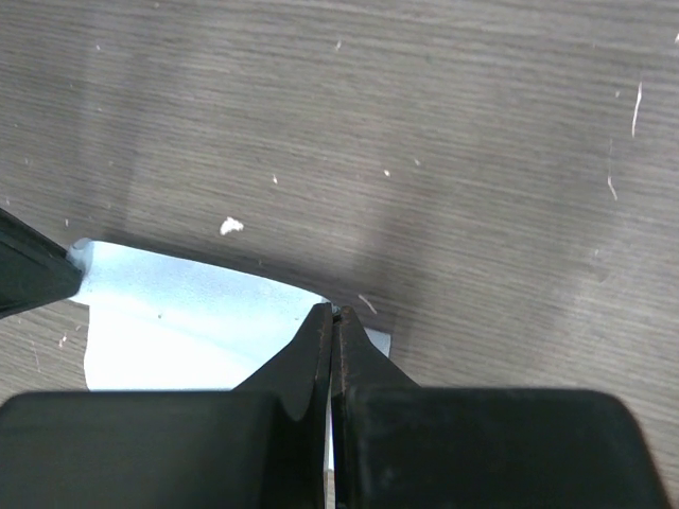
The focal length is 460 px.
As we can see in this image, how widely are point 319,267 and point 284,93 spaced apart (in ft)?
0.228

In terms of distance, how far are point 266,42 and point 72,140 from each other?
3.93 inches

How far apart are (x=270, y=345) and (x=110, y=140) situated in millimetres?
115

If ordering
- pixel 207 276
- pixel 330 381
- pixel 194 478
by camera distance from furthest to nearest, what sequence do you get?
pixel 207 276 > pixel 330 381 > pixel 194 478

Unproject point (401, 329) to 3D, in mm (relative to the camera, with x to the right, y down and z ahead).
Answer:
(24, 29, 178)

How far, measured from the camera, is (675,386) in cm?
15.7

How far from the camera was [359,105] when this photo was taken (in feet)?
0.569

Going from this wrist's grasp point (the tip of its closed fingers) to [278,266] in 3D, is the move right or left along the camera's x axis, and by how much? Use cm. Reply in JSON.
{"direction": "left", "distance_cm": 2.2}

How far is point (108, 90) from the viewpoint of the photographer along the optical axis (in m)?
0.198

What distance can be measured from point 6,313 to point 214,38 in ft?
0.429

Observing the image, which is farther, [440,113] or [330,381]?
[440,113]

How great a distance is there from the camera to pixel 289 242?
185 millimetres

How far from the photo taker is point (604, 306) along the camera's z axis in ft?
0.525

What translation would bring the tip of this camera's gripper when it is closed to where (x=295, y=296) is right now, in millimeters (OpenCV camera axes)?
(-14, -4, 25)

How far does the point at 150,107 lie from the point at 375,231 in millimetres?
109

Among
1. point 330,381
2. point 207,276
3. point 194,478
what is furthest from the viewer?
point 207,276

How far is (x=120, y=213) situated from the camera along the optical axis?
0.203 metres

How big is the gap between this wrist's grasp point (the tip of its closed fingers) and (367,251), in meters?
0.038

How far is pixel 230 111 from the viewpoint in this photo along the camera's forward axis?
0.609ft

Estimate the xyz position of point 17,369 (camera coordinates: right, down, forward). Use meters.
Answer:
(-0.161, 0.057, 0.226)

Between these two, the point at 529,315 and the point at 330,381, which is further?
the point at 529,315

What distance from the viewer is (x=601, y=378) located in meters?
0.162

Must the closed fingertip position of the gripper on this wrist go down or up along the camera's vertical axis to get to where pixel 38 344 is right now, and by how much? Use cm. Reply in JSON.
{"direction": "down", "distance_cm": 2.4}

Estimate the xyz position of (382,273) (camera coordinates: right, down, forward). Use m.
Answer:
(0.017, 0.007, 0.177)

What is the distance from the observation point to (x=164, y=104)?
19.2cm

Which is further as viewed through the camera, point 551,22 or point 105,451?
point 551,22

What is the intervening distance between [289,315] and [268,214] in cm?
4.2
